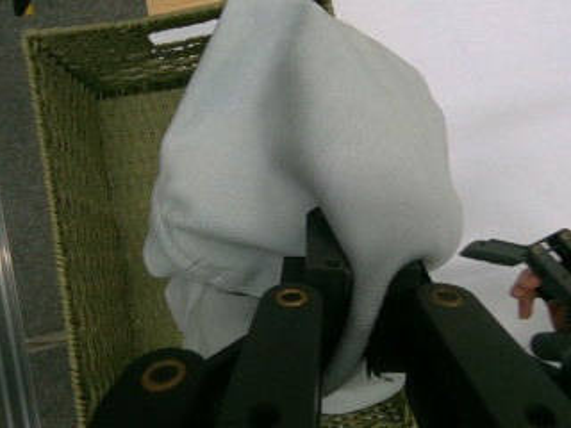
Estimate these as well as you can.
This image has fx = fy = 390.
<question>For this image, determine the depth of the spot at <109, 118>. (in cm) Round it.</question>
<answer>43</answer>
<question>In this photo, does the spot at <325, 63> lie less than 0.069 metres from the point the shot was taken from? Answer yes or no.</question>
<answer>no</answer>
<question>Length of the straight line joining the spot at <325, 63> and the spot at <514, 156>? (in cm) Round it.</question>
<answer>41</answer>
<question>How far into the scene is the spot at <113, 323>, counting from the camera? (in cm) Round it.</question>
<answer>37</answer>
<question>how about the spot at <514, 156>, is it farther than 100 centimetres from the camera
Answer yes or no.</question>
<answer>no</answer>
